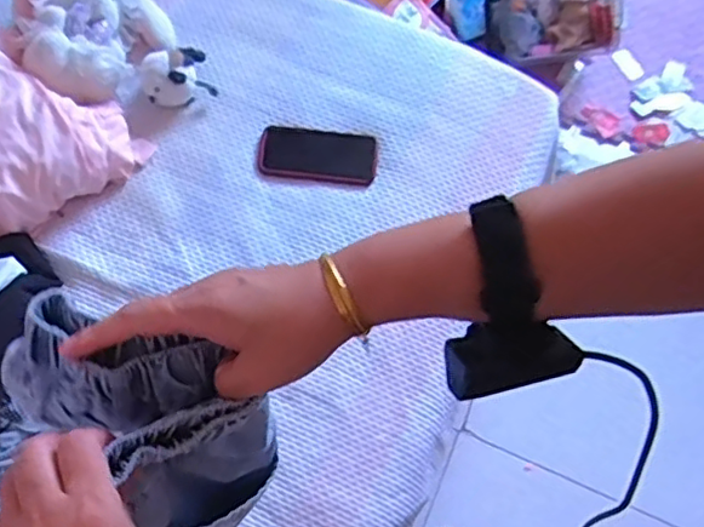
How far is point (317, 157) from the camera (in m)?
1.05
